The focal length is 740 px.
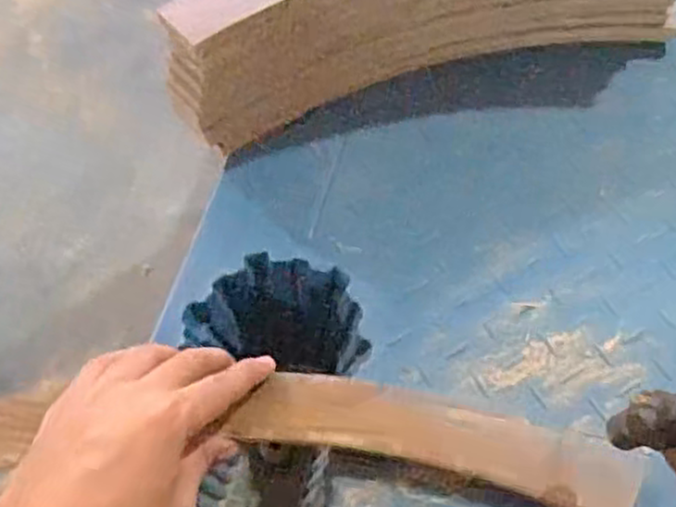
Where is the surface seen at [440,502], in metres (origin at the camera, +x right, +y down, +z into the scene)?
(0.069, 0.166, 0.484)

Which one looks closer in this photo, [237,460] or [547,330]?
[547,330]

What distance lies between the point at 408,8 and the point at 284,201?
185 millimetres

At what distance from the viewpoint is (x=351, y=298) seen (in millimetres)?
567

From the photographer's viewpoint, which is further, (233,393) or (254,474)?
(254,474)

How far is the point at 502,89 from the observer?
0.669 meters

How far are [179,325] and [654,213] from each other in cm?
38.9

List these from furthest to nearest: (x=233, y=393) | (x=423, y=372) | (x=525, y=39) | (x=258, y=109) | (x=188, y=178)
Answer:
(x=188, y=178), (x=525, y=39), (x=258, y=109), (x=423, y=372), (x=233, y=393)

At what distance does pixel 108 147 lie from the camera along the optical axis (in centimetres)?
86.0

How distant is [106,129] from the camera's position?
2.861 ft

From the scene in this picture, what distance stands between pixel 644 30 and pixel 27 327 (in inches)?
24.78

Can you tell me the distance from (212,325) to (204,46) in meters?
0.204

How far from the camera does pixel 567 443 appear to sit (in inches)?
19.06

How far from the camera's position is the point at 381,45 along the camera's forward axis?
62.4 centimetres

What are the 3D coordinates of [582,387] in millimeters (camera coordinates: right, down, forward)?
(178, 97, 517)

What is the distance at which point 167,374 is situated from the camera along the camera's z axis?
1.489 ft

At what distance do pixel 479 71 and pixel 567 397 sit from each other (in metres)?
0.319

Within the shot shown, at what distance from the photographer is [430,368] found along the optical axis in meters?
0.534

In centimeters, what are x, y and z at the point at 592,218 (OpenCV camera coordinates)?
(20.9, -2.9, 58.9)

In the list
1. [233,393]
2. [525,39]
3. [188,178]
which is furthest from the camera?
[188,178]

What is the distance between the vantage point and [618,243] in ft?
1.885

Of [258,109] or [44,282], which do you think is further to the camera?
[44,282]

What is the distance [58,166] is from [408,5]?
0.449 meters
